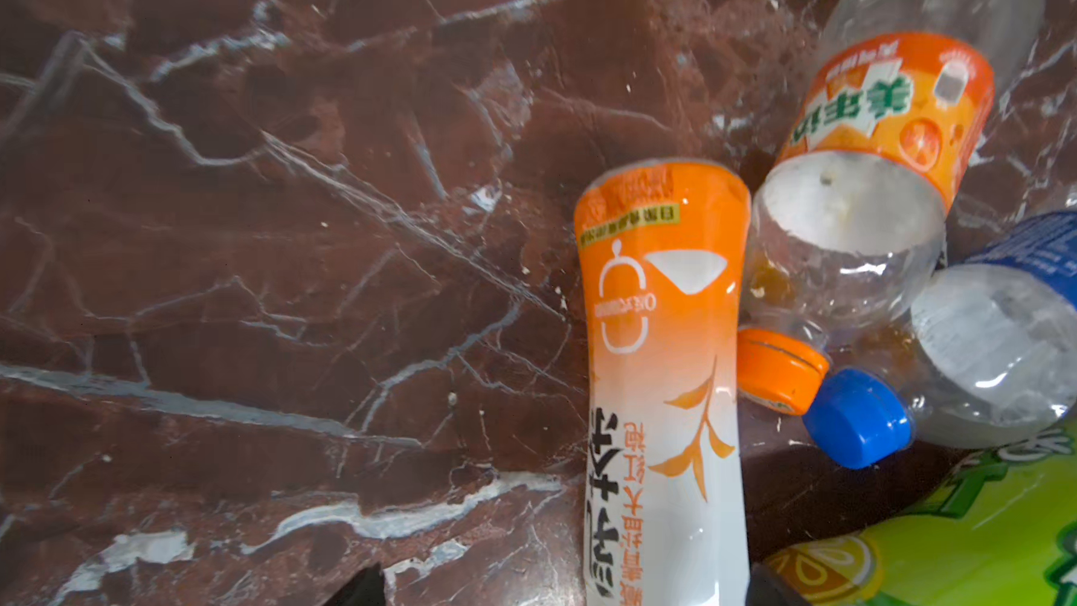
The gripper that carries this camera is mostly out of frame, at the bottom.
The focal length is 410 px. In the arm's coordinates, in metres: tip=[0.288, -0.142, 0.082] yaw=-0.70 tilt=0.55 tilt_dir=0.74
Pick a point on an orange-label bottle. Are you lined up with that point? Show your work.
Orange-label bottle: pixel (899, 103)
Going straight down, the gripper lands at: (546, 507)
Error right in the picture ≈ 0.105 m
Error up in the picture ≈ 0.125 m
Picture right, in the arm's axes = (cos(yaw), sin(yaw)) = (cos(-0.70), sin(-0.70)) = (0.765, -0.644)
Picture up, in the arm's axes = (-sin(yaw), cos(yaw)) = (0.644, 0.765)
Move = error right · picture right + error up · picture up = 0.105 · (0.765, -0.644) + 0.125 · (0.644, 0.765) = (0.161, 0.028) m
Goal = tip + move = (0.288, -0.142) + (0.161, 0.028) = (0.449, -0.114) m
Length of the move = √(0.161² + 0.028²) = 0.163 m
Lined up (within 0.02 m)? 0.163 ≥ 0.02, so no
